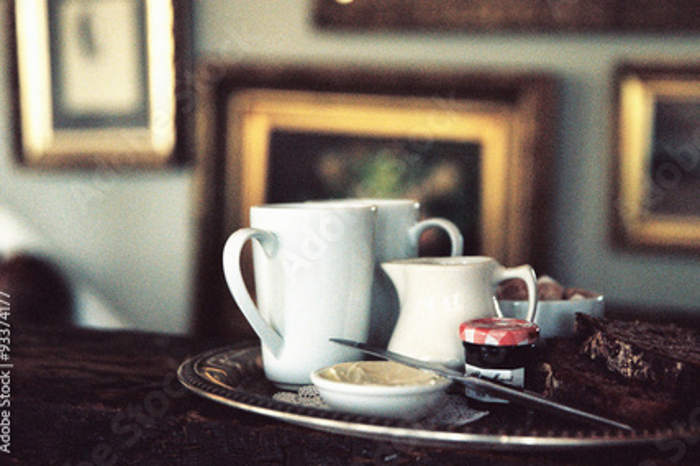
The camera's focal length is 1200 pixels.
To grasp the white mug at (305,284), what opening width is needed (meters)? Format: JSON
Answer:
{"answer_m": 0.085}
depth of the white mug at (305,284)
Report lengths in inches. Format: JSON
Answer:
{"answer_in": 27.2}
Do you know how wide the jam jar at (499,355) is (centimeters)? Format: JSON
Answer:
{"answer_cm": 4.0}
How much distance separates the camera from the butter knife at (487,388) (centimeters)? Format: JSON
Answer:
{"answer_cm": 64.4}
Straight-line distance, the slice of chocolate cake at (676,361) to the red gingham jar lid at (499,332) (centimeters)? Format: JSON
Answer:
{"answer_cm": 9.9}
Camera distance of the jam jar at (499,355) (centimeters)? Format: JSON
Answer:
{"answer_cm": 65.9}
